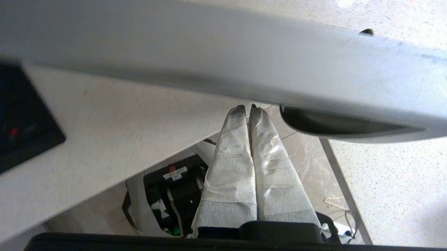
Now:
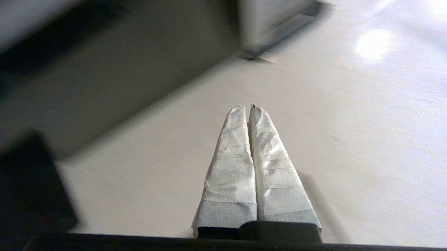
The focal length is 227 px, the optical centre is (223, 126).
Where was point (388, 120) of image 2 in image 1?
[384, 37]
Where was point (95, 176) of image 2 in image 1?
[70, 81]
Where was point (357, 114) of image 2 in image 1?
[358, 29]
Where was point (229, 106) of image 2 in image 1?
[230, 7]
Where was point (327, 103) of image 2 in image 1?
[332, 14]
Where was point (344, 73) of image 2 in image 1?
out of view
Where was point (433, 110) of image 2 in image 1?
[425, 30]
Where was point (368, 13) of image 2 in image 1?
out of view
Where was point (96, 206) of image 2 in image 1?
[76, 116]
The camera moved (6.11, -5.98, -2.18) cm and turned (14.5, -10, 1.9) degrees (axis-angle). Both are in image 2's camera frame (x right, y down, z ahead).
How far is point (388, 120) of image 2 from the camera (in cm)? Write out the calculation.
Match in image 1: (384, 37)
Lens distortion: small
Corrected for the turn = (384, 37) rotated by (-14.5, 10, -1.9) degrees = (435, 84)
Disparity in x = 435 - 388 = 47 px
Pixels from centre = 435 - 223 = 212 px
Depth = (focal length * move right - pixels from centre * move ahead) / disparity = (227 * 6.11 - 212 * (-2.18)) / 47 = (1386.97 - (-462.16)) / 47 = 1849.13 / 47 = 39.3 cm
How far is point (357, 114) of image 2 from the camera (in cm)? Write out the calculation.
Match in image 1: (358, 29)
Lens distortion: small
Corrected for the turn = (358, 29) rotated by (-14.5, 10, -1.9) degrees = (402, 79)
Disparity in x = 402 - 357 = 45 px
Pixels from centre = 402 - 223 = 179 px
Depth = (focal length * move right - pixels from centre * move ahead) / disparity = (227 * 6.11 - 179 * (-2.18)) / 45 = (1386.97 - (-390.22)) / 45 = 1777.19 / 45 = 39.5 cm
